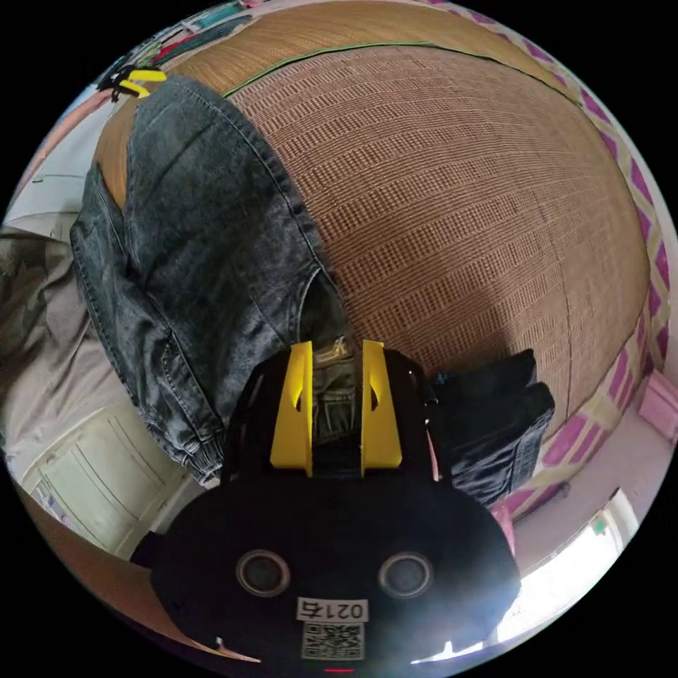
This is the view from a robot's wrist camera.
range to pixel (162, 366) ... 205 mm
